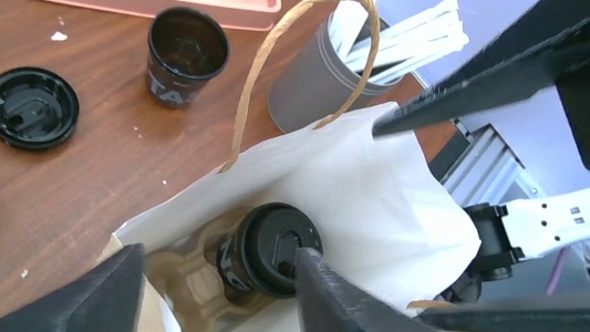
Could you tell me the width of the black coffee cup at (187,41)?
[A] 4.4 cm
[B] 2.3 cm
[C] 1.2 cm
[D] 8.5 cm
[D]
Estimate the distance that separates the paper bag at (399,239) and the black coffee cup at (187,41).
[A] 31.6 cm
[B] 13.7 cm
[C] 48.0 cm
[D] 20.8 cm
[A]
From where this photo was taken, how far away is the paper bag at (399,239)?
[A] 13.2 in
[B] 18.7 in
[A]
